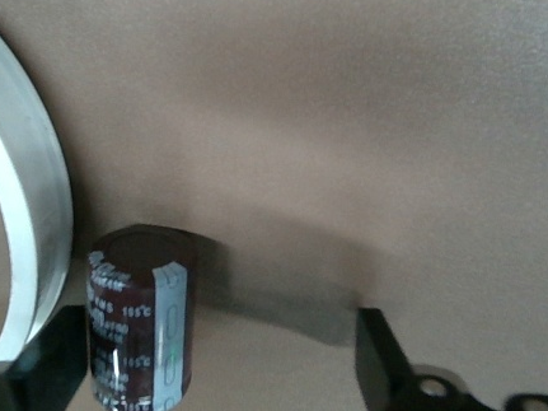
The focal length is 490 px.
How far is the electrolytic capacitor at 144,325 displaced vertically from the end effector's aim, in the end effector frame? up: 0.8 in
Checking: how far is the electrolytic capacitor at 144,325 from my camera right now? 5.0 in
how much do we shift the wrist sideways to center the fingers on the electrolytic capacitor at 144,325 left: 0.7 in
